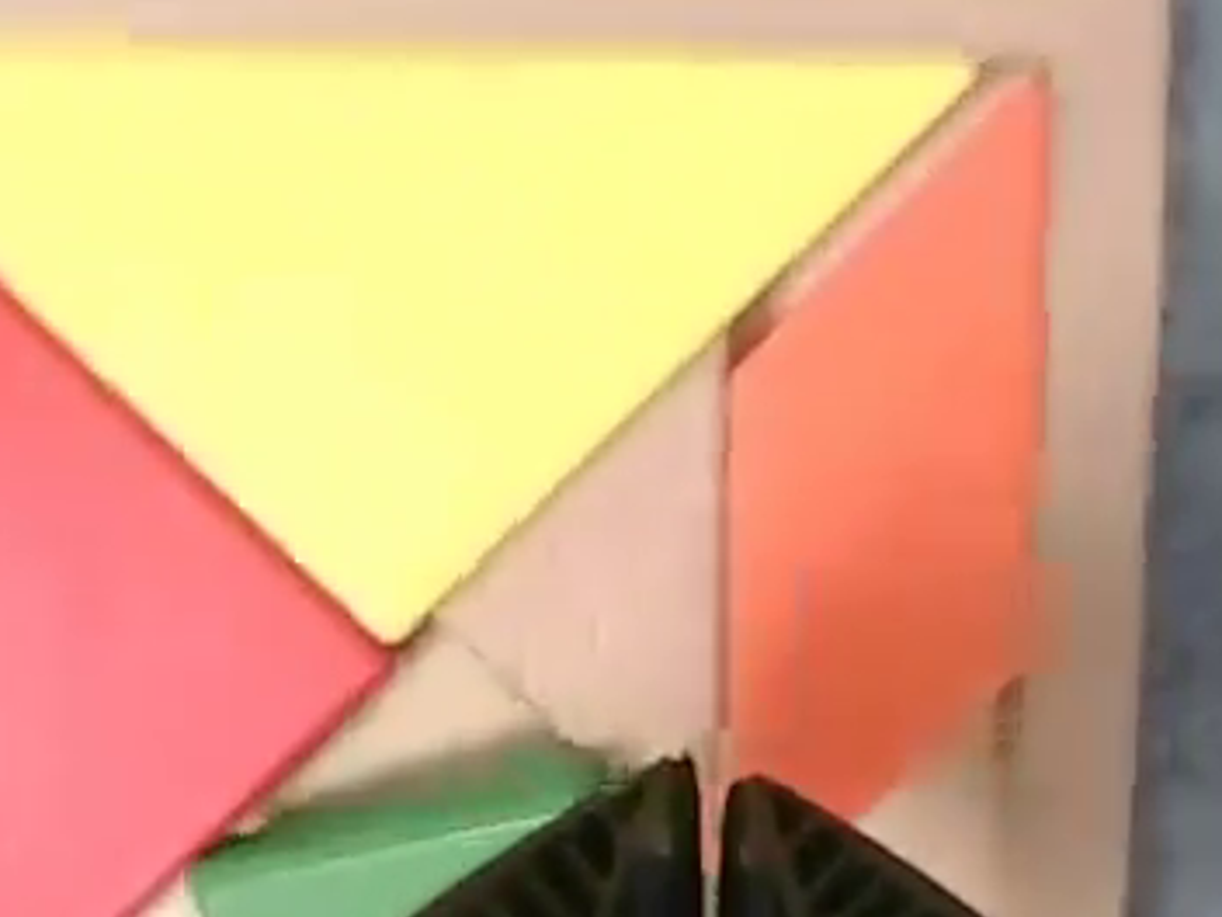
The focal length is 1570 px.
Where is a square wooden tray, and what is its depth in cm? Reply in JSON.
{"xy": [1022, 821], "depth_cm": 14.0}
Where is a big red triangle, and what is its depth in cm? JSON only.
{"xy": [67, 665], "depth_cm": 13.5}
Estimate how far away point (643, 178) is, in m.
0.130
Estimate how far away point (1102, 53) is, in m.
0.130
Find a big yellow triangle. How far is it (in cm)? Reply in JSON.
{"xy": [383, 283], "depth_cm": 13.1}
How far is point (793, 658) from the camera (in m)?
0.135
